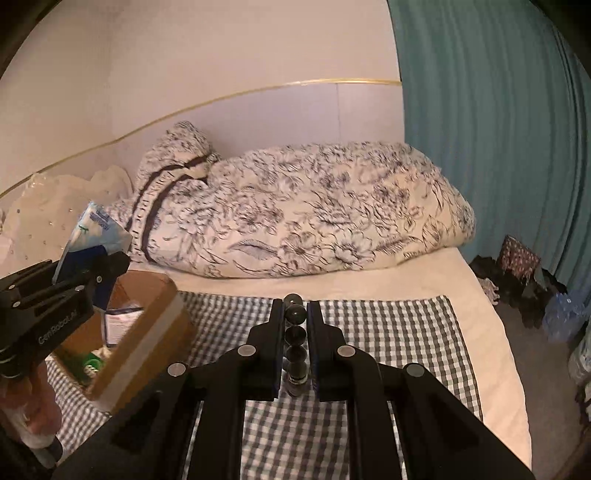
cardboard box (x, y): 148,332
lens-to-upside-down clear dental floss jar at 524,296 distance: Not visible
